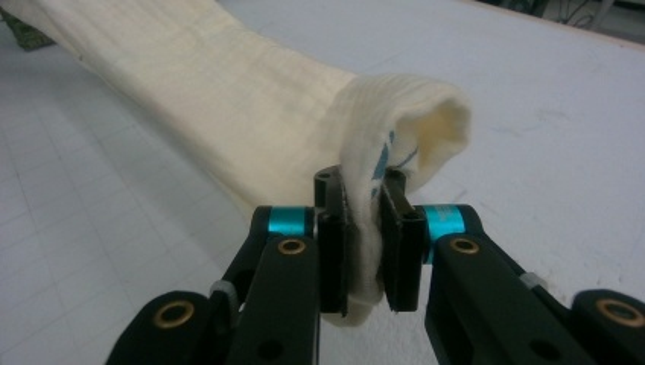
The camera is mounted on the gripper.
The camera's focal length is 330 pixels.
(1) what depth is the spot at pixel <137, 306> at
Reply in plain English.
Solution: About 146 mm from the camera.
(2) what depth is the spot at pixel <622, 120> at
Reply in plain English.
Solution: About 228 mm from the camera.
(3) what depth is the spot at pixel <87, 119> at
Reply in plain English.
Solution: About 244 mm from the camera.
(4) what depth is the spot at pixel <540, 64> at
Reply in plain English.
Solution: About 285 mm from the camera.
